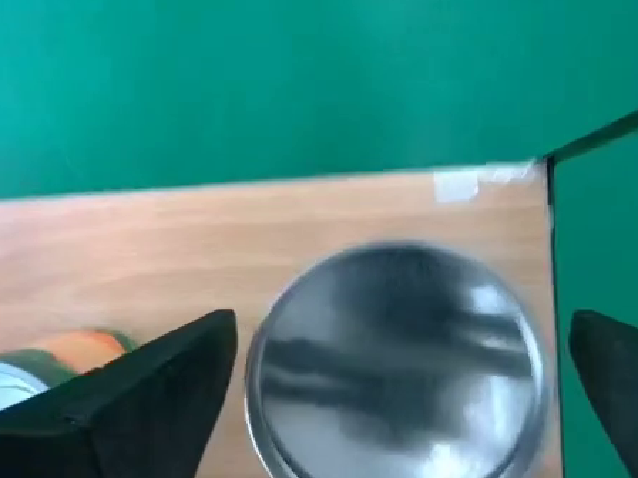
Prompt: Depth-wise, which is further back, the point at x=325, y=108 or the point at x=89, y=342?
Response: The point at x=325, y=108.

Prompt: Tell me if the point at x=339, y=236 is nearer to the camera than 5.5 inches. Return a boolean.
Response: False

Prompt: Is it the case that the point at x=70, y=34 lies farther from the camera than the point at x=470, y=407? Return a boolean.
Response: True

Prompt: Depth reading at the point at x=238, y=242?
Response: 7.9 inches.

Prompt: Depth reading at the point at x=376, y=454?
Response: 7.2 inches.

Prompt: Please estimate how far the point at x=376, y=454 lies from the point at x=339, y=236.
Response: 3.5 inches.

